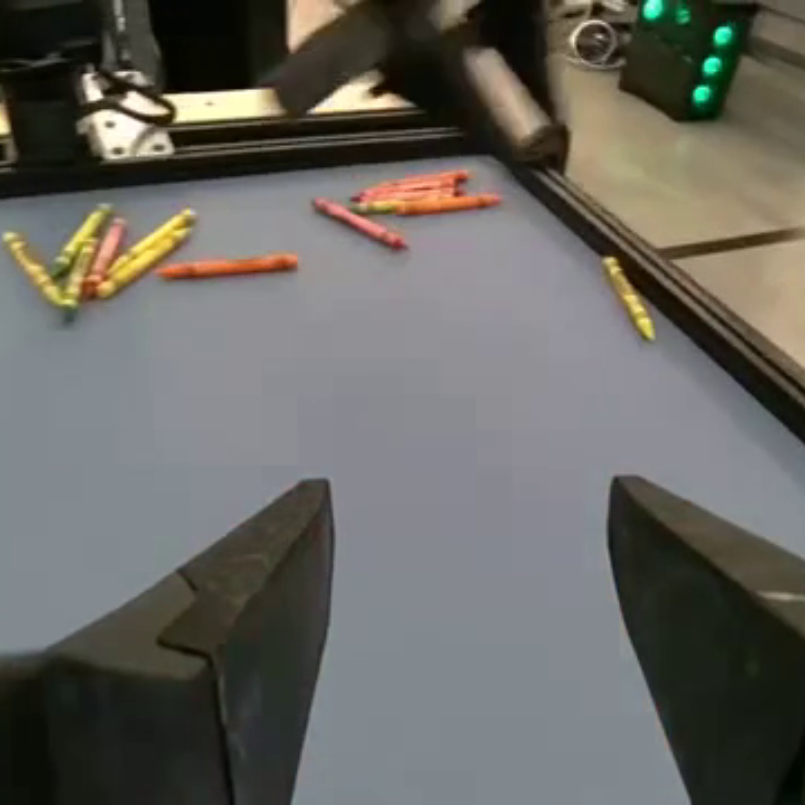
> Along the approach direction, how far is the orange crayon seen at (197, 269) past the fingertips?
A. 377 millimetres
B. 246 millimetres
A. 377 millimetres
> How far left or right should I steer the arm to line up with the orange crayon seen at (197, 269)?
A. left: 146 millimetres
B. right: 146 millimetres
A. left: 146 millimetres
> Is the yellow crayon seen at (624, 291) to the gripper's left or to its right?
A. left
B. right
B. right
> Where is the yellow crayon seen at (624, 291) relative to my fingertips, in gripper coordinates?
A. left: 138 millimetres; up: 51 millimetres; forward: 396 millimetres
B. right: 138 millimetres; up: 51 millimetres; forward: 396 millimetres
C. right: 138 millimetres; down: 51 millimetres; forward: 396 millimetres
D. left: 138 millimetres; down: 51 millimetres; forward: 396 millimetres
C. right: 138 millimetres; down: 51 millimetres; forward: 396 millimetres
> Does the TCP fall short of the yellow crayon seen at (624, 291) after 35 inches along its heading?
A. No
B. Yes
A. No
